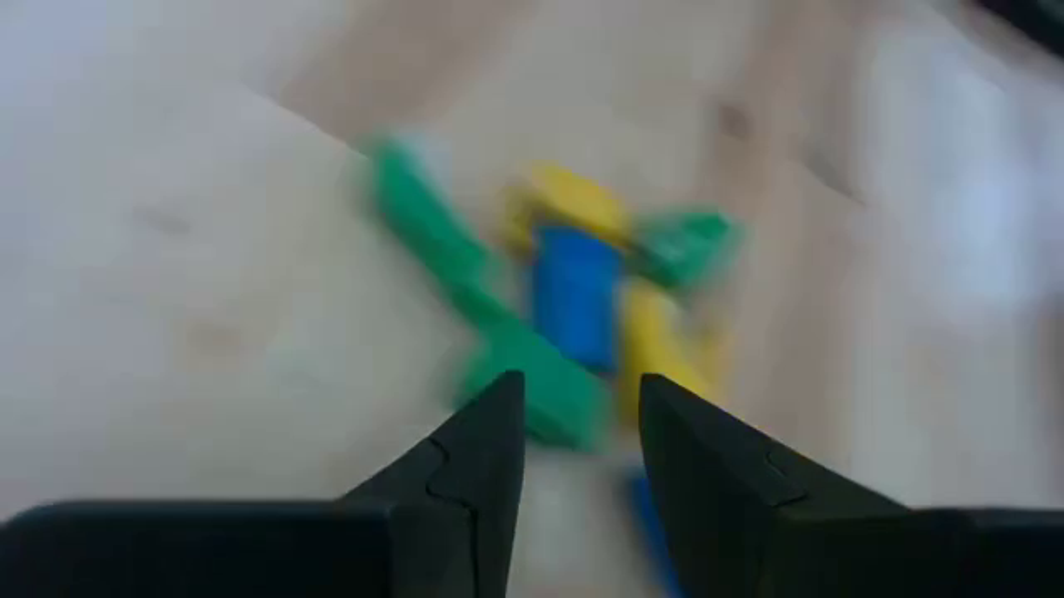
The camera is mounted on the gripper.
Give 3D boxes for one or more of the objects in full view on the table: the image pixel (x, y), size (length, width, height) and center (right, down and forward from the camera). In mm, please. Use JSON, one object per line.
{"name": "yellow plastic toy", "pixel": [554, 193], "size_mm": [39, 21, 24], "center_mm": [10, -24, 163]}

